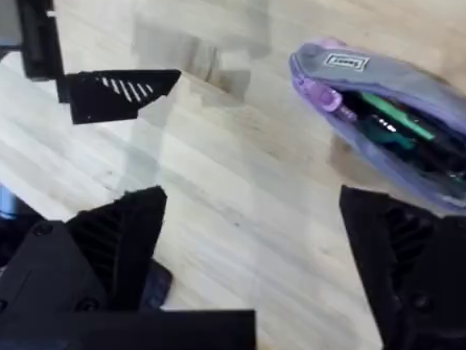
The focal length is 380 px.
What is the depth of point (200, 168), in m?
0.53
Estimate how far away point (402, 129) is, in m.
0.37
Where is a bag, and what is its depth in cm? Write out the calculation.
Pixel: (402, 118)
Edge pixels: (363, 154), (429, 73)
Span in pixels = √((429 − 363)² + (154 − 73)²) = 104 px
Physical span ≈ 9.3 cm
Depth = focal length × physical span ÷ span in pixels = 380 × 9.3 ÷ 104 = 34.0 cm
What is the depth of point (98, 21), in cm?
55.9
